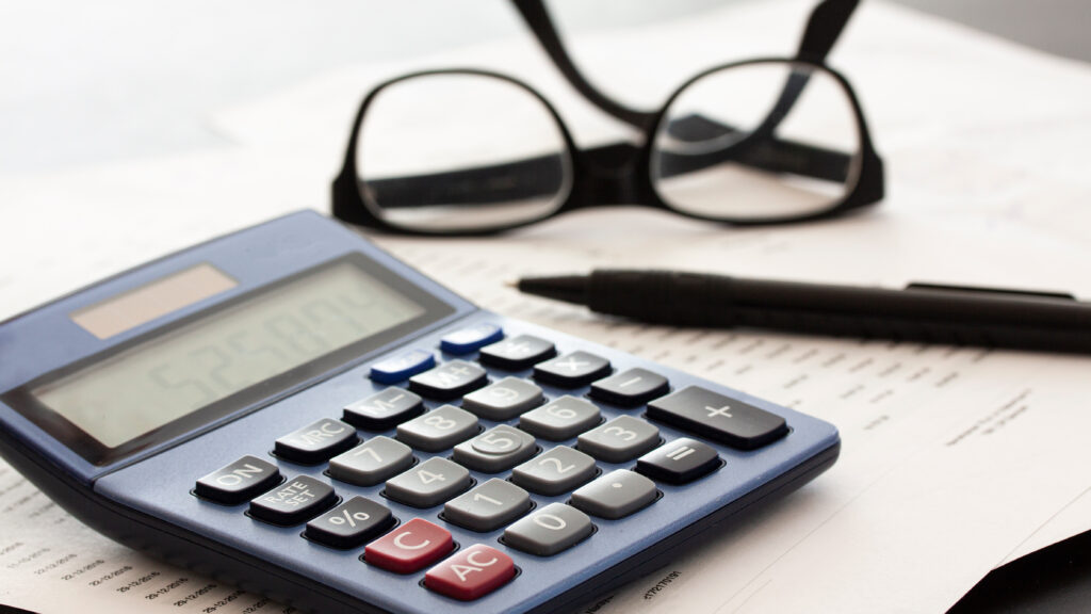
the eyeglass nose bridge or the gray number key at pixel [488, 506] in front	gray number key
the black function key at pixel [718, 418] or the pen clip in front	black function key
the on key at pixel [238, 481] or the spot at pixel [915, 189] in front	on key at pixel [238, 481]
